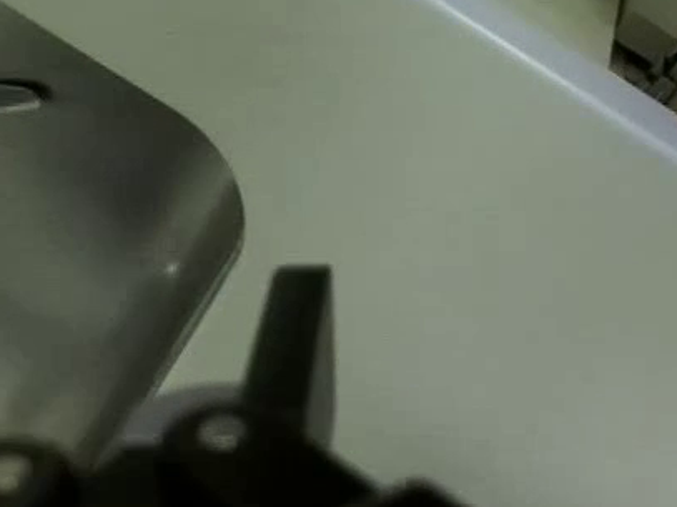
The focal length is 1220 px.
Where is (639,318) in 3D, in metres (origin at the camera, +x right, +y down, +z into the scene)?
(0.119, 0.025, 0.475)

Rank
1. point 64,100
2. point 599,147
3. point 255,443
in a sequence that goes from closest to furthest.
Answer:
point 255,443
point 599,147
point 64,100

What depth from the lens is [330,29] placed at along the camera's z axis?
1.466 feet

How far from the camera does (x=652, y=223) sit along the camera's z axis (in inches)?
17.89

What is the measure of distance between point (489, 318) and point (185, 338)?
0.14 meters

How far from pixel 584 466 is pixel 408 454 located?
76mm

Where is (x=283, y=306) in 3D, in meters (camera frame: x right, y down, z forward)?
(-0.006, 0.006, 0.144)

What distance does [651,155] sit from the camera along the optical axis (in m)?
0.44

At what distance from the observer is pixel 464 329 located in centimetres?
49.8

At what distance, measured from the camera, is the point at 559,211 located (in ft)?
1.52

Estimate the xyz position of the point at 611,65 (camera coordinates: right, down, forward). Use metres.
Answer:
(0.136, -0.094, 0.595)

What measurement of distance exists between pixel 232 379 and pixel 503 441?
0.12 metres

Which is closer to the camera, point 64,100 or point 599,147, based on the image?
point 599,147

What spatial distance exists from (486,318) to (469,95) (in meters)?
0.10

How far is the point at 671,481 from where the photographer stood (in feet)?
1.66

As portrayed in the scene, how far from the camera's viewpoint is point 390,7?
0.44 m

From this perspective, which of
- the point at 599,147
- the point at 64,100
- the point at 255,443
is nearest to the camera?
the point at 255,443

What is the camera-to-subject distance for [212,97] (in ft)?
1.55

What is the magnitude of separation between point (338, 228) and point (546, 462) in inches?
5.33

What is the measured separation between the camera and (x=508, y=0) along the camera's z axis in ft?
1.90

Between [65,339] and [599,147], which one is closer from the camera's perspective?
[599,147]

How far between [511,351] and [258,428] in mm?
386
